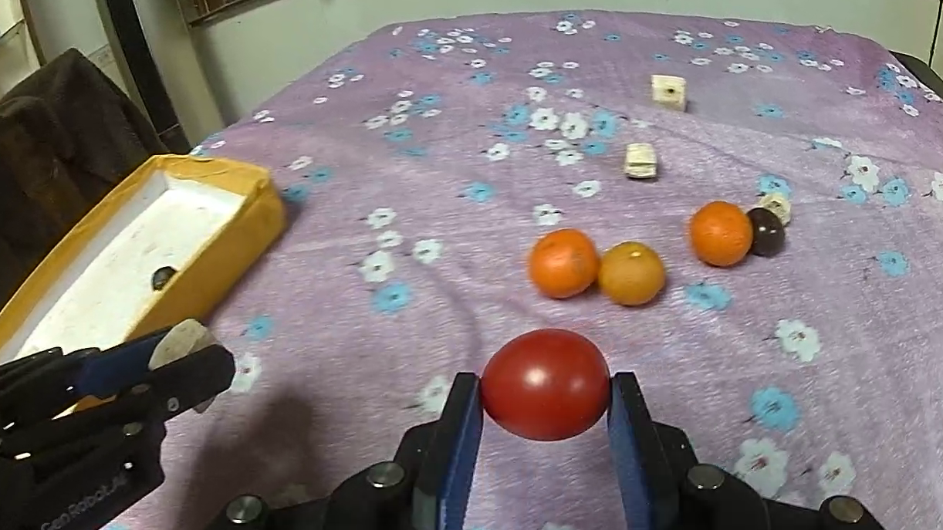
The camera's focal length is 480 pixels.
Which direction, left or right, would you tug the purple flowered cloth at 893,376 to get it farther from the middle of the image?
right

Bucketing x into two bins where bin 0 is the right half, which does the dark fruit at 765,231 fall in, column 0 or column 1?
column 0

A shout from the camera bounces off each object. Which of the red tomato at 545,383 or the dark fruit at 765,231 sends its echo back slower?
the dark fruit

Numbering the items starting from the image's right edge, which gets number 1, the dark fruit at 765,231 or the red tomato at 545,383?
the dark fruit

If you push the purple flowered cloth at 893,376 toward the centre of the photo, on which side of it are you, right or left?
right

